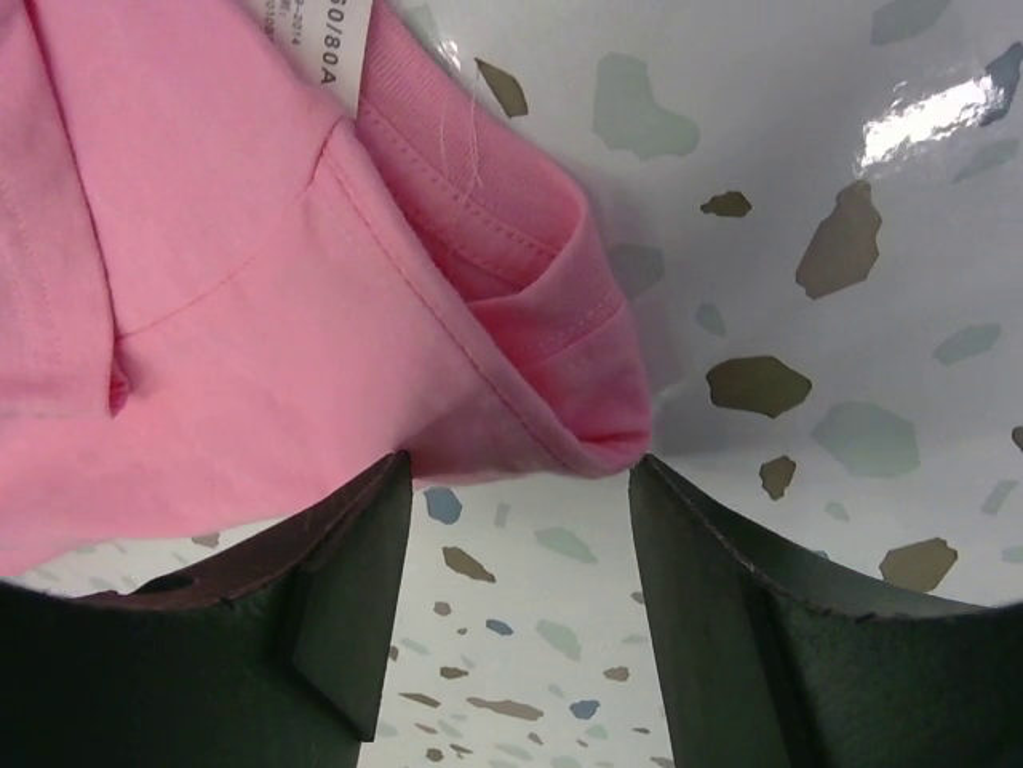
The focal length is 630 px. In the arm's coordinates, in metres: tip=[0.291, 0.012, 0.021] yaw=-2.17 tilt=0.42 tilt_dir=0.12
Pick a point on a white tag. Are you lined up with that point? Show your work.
White tag: at (322, 32)
Spot straight below the gripper: (518, 469)
Offset right in the image ≈ -0.037 m
Offset up in the image ≈ 0.090 m
Image right, in the arm's axes = (cos(yaw), sin(yaw)) = (cos(-2.17), sin(-2.17)) = (-0.564, -0.826)
Image up, in the arm's axes = (-sin(yaw), cos(yaw)) = (0.826, -0.564)
Move = offset right * image right + offset up * image up = -0.037 * (-0.564, -0.826) + 0.090 * (0.826, -0.564) = (0.095, -0.020) m
Target = tip + move = (0.291, 0.012) + (0.095, -0.020) = (0.386, -0.008) m
Length of the move = sqrt(0.095^2 + (-0.020)^2) = 0.097 m
Lined up (within 0.02 m)? 0.097 >= 0.02, so no
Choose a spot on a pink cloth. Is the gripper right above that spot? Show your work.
Pink cloth: at (264, 292)
Spot straight below the gripper: (518, 469)
Offset right in the image ≈ -0.061 m
Offset up in the image ≈ 0.037 m
Image right, in the arm's axes = (cos(yaw), sin(yaw)) = (cos(-2.17), sin(-2.17)) = (-0.564, -0.826)
Image up, in the arm's axes = (-sin(yaw), cos(yaw)) = (0.826, -0.564)
Move = offset right * image right + offset up * image up = -0.061 * (-0.564, -0.826) + 0.037 * (0.826, -0.564) = (0.065, 0.030) m
Target = tip + move = (0.291, 0.012) + (0.065, 0.030) = (0.356, 0.042) m
Length of the move = sqrt(0.065^2 + 0.030^2) = 0.072 m
Lined up (within 0.02 m)? 0.072 >= 0.02, so no
